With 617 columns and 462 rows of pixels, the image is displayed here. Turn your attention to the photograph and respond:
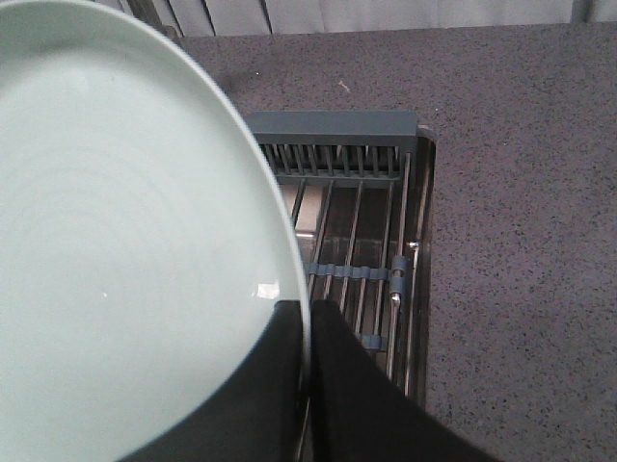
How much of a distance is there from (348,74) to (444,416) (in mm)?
390

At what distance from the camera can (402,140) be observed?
0.487 m

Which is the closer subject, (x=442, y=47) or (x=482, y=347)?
(x=482, y=347)

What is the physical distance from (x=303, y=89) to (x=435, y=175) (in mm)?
204

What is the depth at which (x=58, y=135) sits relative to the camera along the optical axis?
15.0cm

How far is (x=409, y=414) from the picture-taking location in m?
0.071

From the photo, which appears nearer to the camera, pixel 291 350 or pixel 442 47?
pixel 291 350

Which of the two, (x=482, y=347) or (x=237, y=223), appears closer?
(x=237, y=223)

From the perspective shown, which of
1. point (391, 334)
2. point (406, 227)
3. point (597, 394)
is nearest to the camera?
point (597, 394)

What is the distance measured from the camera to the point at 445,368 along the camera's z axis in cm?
33.5

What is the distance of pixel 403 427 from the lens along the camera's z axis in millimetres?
67

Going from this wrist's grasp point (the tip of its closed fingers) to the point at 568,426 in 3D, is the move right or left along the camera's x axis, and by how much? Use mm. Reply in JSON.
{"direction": "right", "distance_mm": 159}

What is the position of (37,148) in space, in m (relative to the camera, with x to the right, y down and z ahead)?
(-0.085, -0.022, 0.152)

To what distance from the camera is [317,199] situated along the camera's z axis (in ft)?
1.684

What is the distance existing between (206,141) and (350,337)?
2.96 inches

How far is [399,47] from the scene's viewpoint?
577 millimetres

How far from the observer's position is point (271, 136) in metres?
0.519

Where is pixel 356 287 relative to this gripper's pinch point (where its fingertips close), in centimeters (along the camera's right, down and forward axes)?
(4.2, 3.3, 30.5)

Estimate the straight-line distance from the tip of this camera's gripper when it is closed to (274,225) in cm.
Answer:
3.3

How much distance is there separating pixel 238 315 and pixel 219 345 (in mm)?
10

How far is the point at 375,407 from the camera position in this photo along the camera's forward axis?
0.073 m

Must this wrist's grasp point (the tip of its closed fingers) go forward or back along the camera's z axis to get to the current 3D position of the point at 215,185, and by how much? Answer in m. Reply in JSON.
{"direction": "forward", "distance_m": 0.020}

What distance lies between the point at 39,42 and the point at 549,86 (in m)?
0.479

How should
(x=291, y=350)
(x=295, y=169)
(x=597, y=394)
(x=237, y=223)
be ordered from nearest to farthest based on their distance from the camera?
(x=291, y=350) < (x=237, y=223) < (x=597, y=394) < (x=295, y=169)

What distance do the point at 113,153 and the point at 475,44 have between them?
50.9 centimetres

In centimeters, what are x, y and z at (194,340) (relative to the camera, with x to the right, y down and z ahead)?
(-3.3, 3.6, 13.9)

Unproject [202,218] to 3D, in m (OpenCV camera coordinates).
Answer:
(-0.031, 0.000, 0.141)
